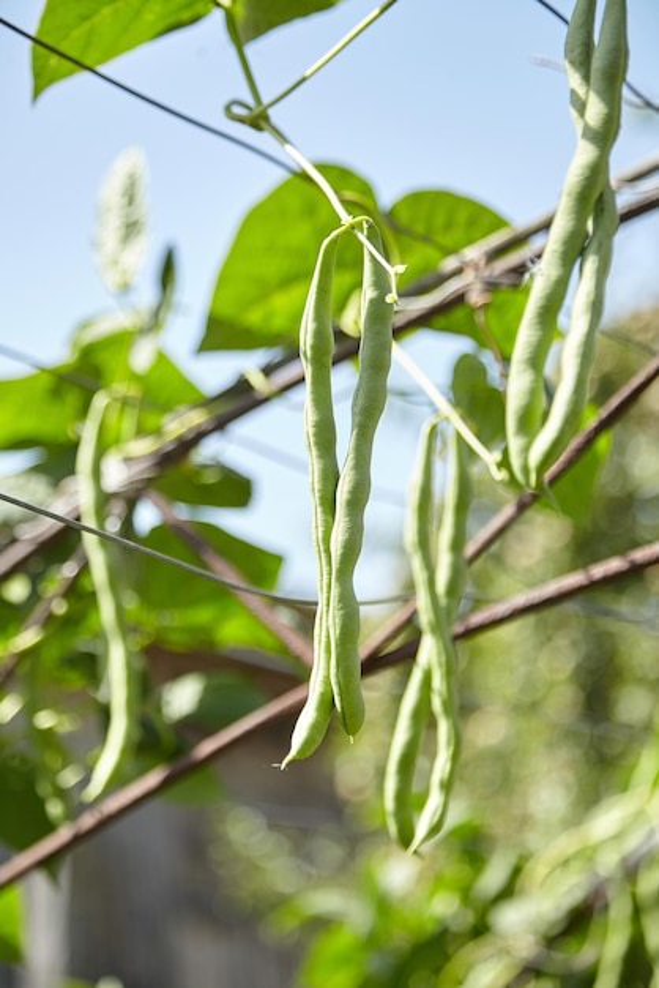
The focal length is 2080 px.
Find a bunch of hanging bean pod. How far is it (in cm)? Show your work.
Location: (339, 485)
Endpoints: (306, 755), (353, 224)
Apparent span = sqrt((353 - 306)**2 + (755 - 224)**2) = 533 px
Physical span ~ 14.8 cm
Depth = focal length * physical span / apparent span = 2080 * 14.8 / 533 = 57.8 cm
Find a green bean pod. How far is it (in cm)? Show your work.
Location: (319, 490)
Endpoints: (314, 750), (333, 234)
Apparent span = sqrt((333 - 314)**2 + (750 - 234)**2) = 516 px
Physical span ~ 14.7 cm
Depth = focal length * physical span / apparent span = 2080 * 14.7 / 516 = 59.3 cm
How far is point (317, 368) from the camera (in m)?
0.600
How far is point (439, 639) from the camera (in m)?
0.717
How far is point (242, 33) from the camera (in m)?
0.823
